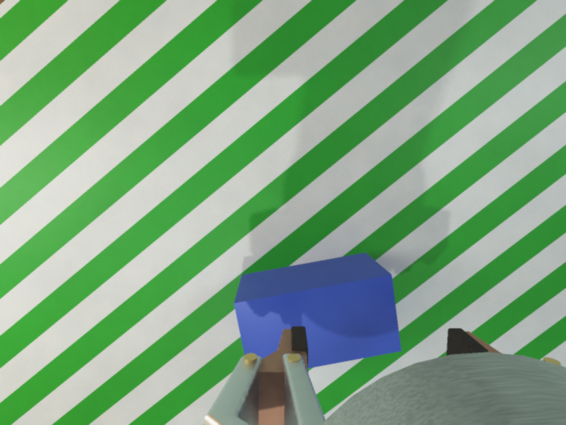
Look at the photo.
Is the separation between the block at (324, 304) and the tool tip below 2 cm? no
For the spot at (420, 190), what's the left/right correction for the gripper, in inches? right: 2
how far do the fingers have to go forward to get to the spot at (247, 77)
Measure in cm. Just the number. 6
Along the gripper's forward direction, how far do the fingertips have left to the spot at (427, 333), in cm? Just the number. 8
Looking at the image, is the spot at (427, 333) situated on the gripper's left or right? right
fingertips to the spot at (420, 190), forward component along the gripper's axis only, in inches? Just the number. 3
